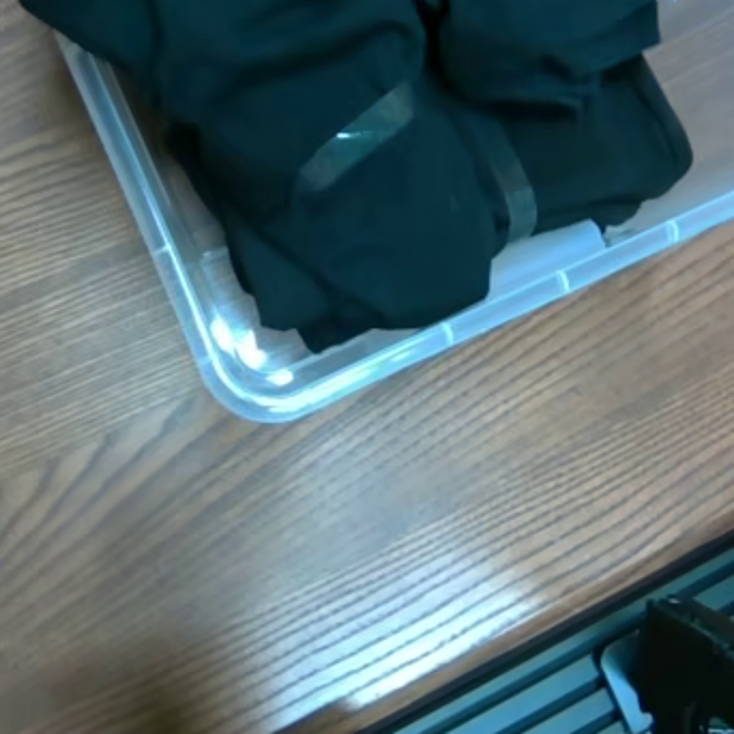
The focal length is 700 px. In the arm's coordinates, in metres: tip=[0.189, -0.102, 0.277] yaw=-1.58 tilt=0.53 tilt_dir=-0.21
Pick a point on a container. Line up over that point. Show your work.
Container: pixel (730, 61)
Spot straight below the gripper: (250, 467)
Error right in the image ≈ 0.206 m
Error up in the image ≈ 0.187 m
Image right, in the arm's axes = (cos(yaw), sin(yaw)) = (cos(-1.58), sin(-1.58)) = (-0.009, -1.000)
Image up, in the arm's axes = (-sin(yaw), cos(yaw)) = (1.000, -0.009)
Move = error right * image right + error up * image up = 0.206 * (-0.009, -1.000) + 0.187 * (1.000, -0.009) = (0.185, -0.208) m
New position = tip + move = (0.189, -0.102) + (0.185, -0.208) = (0.374, -0.310) m
Length of the move = sqrt(0.185^2 + (-0.208)^2) = 0.278 m
Already lined up (within 0.02 m)? 0.278 >= 0.02, so no
